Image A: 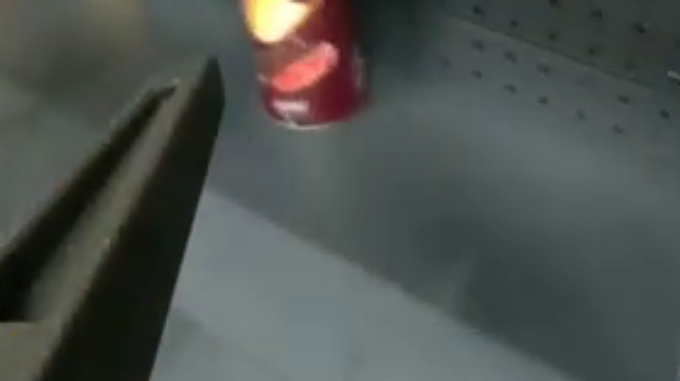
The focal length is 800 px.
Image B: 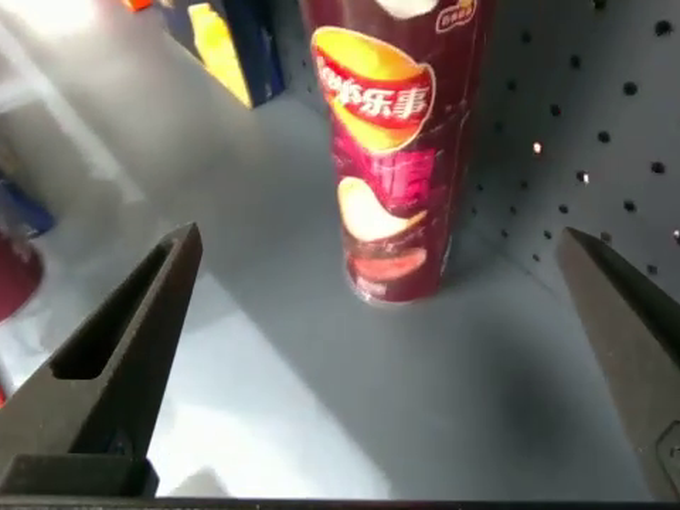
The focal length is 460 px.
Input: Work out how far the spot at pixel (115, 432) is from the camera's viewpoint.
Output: ~7.7cm
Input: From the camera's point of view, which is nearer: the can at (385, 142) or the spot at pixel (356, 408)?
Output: The can at (385, 142)
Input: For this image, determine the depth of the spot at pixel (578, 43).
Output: ~17.8cm
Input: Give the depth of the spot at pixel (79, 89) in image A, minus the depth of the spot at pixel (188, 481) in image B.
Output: 29.5cm
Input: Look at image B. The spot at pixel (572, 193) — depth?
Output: ~22.7cm
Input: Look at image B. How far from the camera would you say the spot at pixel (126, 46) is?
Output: ~44.7cm
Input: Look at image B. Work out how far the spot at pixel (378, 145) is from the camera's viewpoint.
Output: ~17.1cm
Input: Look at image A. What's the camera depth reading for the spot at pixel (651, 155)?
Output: ~45.1cm
